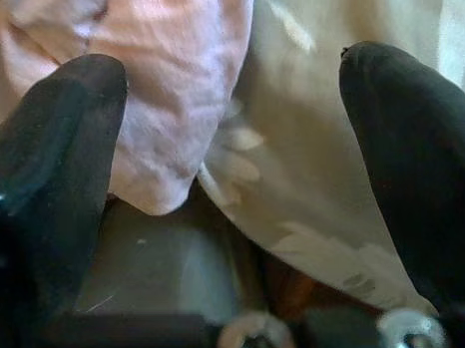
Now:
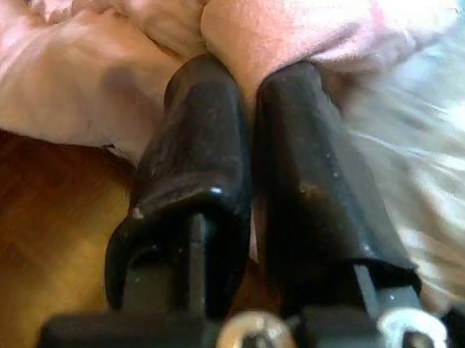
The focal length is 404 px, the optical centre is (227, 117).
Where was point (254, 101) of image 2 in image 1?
moved
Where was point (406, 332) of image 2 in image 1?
on the gripper
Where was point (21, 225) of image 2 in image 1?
hidden
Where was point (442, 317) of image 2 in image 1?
on the gripper
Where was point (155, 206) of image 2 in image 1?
on the gripper
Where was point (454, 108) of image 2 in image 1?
out of view
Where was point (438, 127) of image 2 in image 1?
out of view
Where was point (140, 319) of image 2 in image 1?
on the gripper
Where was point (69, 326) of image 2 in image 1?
on the gripper
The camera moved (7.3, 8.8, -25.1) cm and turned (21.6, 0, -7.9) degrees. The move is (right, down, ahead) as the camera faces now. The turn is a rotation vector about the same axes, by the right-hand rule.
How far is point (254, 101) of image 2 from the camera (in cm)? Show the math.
In image 1: it moved, so can't triangulate
Depth: about 7.0 cm
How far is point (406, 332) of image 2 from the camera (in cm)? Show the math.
In image 1: it moves with the camera, so can't triangulate
Depth: about 5.7 cm
